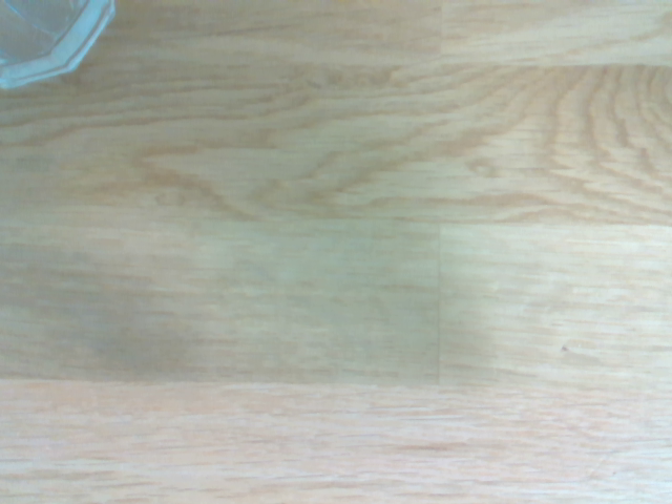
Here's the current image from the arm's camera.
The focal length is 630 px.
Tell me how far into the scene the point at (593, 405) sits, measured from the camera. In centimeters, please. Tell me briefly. The point at (593, 405) lies at roughly 20.1cm from the camera.
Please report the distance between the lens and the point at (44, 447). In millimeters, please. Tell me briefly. The depth of the point at (44, 447) is 201mm.
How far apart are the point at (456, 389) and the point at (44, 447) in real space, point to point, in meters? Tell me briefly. The estimated distance from the point at (44, 447) to the point at (456, 389) is 0.130m.
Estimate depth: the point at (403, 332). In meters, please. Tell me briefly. The depth of the point at (403, 332) is 0.202m.
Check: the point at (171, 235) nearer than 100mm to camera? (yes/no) No.
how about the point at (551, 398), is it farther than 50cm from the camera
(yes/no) No.
